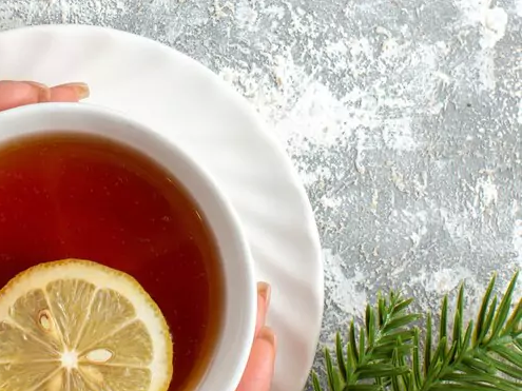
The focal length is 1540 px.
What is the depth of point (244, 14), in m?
0.468
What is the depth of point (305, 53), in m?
0.468
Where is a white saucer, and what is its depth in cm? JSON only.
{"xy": [198, 133], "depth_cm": 43.3}
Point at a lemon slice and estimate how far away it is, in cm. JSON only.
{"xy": [71, 357], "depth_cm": 41.5}
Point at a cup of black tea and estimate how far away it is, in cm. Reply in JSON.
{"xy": [37, 223], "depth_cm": 42.8}
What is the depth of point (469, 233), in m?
0.467
